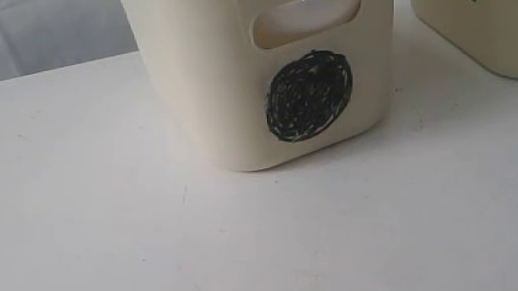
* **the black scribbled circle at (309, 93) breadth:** 6.9 cm.
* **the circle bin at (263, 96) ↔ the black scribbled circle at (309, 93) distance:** 3.5 cm.
